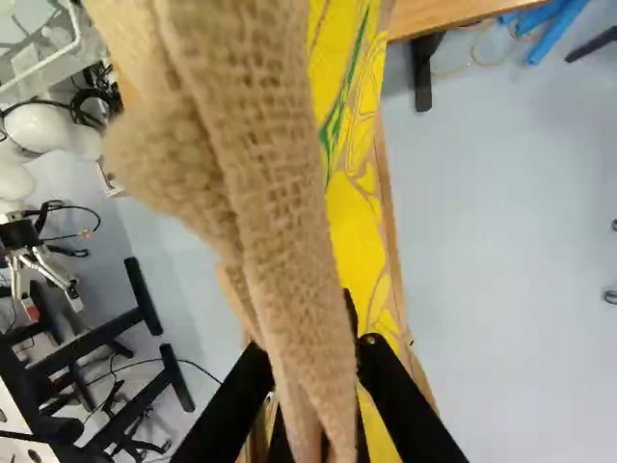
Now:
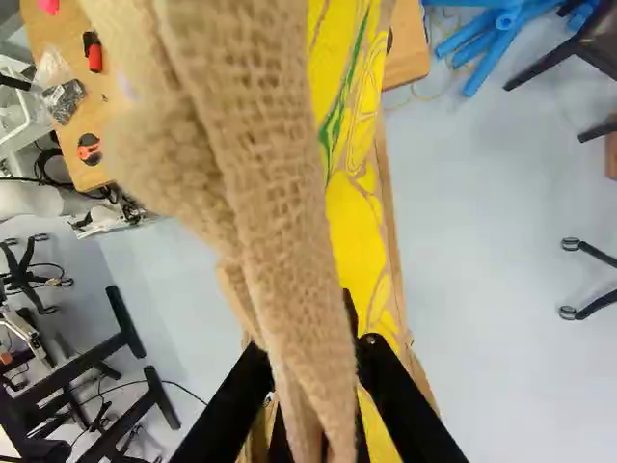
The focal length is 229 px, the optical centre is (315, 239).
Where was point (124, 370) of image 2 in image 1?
[138, 349]
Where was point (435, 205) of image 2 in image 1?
[487, 180]
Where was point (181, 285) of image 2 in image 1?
[206, 259]
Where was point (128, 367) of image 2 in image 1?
[143, 344]
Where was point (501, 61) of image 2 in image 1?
[563, 32]
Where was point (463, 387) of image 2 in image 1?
[498, 374]
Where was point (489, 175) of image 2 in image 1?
[545, 149]
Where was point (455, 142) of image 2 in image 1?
[513, 113]
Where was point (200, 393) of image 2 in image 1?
[216, 373]
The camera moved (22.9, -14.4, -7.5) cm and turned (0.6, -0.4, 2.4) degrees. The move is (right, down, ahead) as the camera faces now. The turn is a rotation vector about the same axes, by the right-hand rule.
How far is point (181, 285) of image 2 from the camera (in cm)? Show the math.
Same point in image 1: (206, 259)
Lens distortion: small
With the camera's turn undone = (206, 259) rotated by (-0.6, 0.4, -2.4) degrees = (209, 266)
Parallax in x = 209 - 181 = 28 px
Pixels from centre = 209 - 315 = -106 px
Depth = (focal length * move right - pixels from centre * move ahead) / parallax = (229 * 22.9 - (-106) * (-7.5)) / 28 = (5244.1 - 795) / 28 = 4449.1 / 28 = 158.9 cm
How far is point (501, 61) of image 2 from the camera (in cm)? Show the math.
Same point in image 1: (563, 32)
Lens distortion: too large to triangulate
Depth ≈ 104.7 cm
